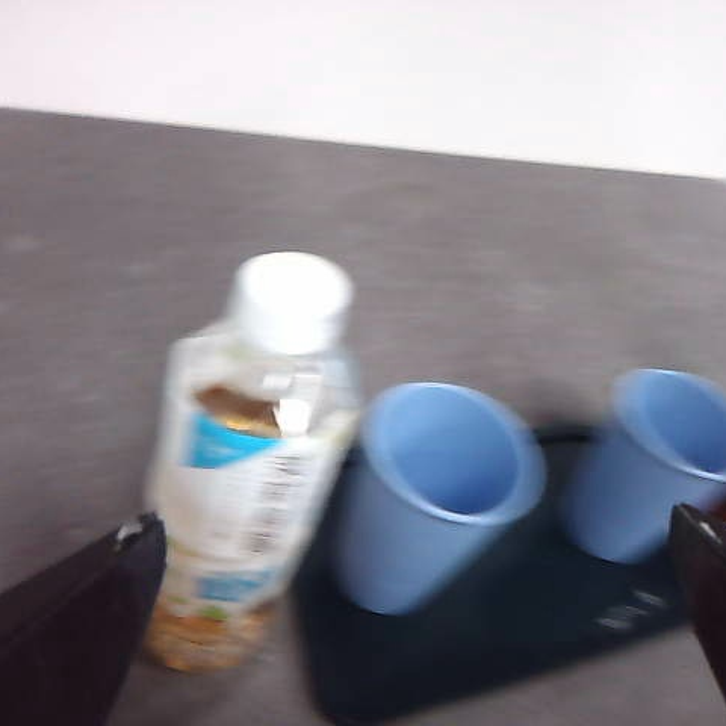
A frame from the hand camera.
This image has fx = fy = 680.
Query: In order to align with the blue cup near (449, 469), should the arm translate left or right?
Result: right
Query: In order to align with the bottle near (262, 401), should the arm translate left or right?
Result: left
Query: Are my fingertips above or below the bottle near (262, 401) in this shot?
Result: below
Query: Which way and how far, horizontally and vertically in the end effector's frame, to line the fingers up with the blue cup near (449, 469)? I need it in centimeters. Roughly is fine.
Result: 2cm right and 11cm down
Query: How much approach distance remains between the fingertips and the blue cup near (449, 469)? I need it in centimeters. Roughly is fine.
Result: about 22cm
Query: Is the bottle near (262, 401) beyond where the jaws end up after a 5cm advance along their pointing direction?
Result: yes
